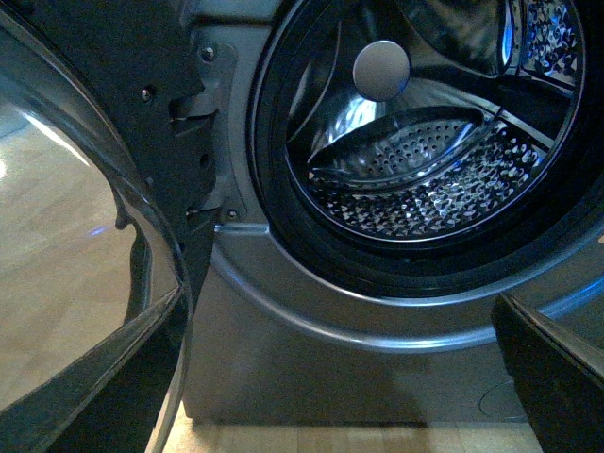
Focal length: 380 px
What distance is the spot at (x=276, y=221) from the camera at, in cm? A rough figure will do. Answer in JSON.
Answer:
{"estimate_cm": 39}
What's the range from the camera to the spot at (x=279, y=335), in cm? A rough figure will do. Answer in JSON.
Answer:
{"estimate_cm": 47}
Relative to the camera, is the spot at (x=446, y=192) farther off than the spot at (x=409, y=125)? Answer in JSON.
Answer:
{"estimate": false}
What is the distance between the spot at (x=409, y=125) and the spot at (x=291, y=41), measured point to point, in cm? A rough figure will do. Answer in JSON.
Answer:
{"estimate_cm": 55}
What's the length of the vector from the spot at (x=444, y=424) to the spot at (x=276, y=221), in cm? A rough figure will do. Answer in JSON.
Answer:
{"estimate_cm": 46}
